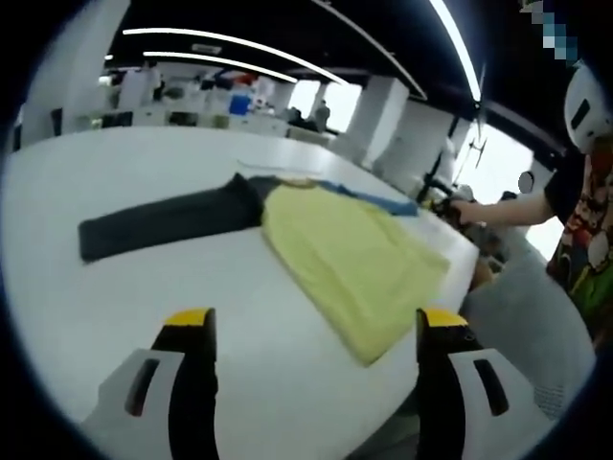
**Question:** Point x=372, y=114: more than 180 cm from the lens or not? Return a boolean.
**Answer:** true

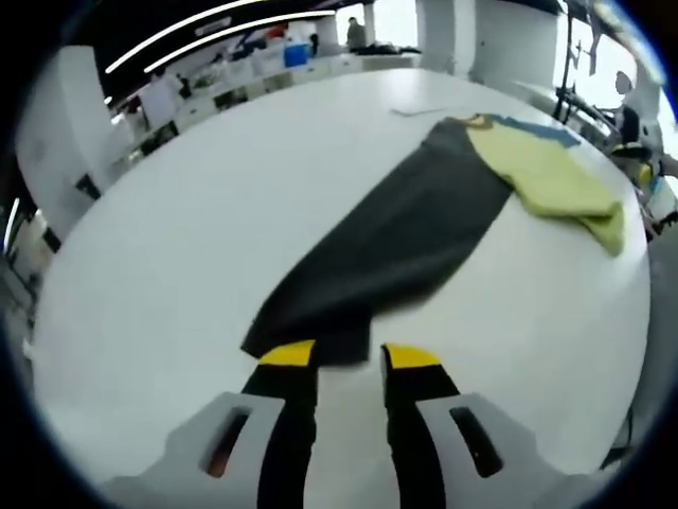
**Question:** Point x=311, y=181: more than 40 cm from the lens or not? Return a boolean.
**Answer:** false

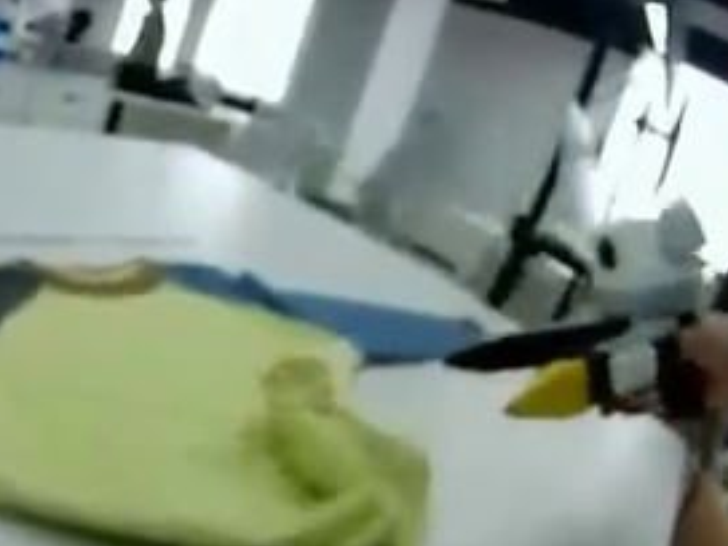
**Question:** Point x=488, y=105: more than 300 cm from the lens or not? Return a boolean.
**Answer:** true

